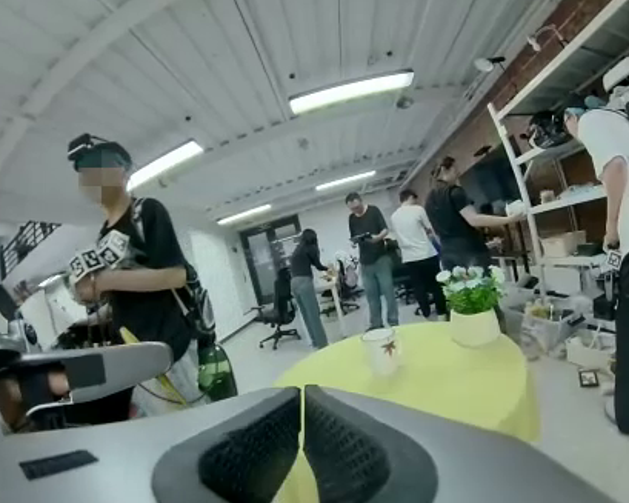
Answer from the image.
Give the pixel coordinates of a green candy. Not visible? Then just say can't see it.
can't see it

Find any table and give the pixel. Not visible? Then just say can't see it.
459,382

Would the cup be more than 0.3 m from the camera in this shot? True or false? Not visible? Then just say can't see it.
True

